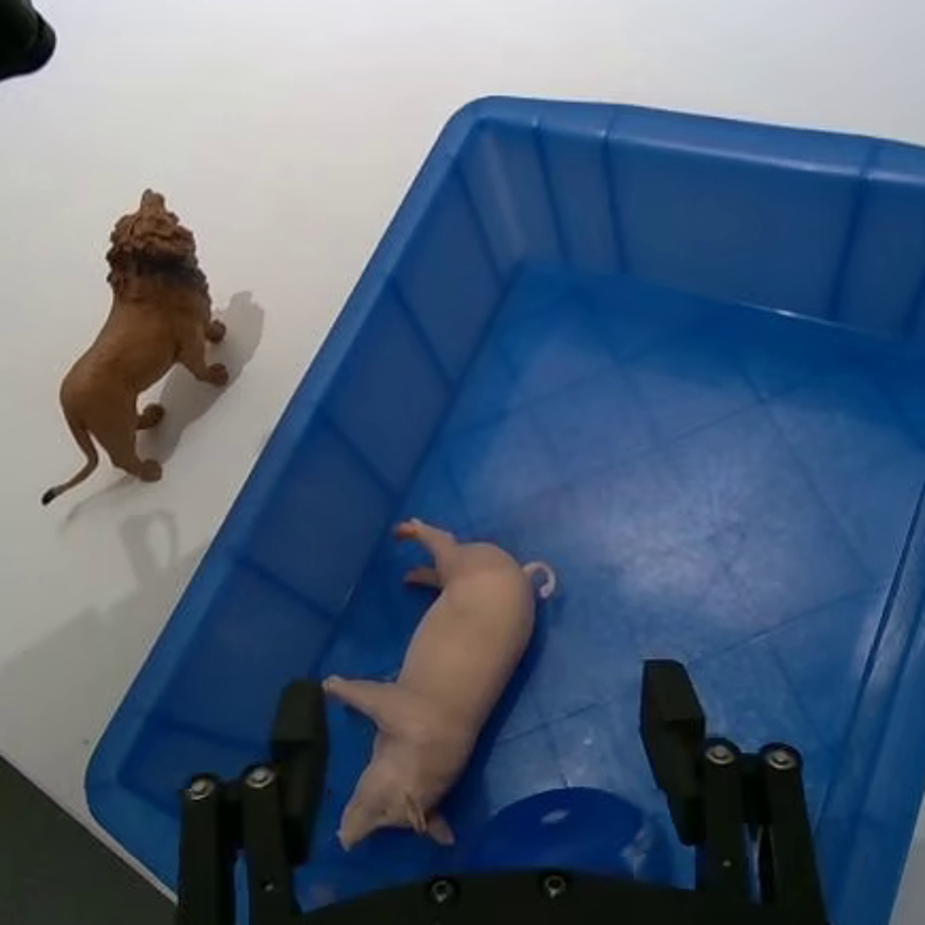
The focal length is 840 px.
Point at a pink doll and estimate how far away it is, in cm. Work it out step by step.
Pixel: (441, 683)
Edges: (352, 847), (478, 543)
Span in the image = sqrt((478 - 352)^2 + (847 - 543)^2) = 329 px
Actual span ≈ 9.7 cm
Depth = focal length * actual span / span in the image = 840 * 9.7 / 329 = 24.8 cm
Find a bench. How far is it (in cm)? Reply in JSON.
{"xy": [424, 35], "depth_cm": 40.2}
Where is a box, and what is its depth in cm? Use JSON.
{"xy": [738, 128], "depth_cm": 23.8}
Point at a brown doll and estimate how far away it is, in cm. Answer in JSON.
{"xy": [135, 356], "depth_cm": 30.8}
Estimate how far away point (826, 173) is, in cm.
22.8
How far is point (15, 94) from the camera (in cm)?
46.5
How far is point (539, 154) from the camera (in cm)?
27.0
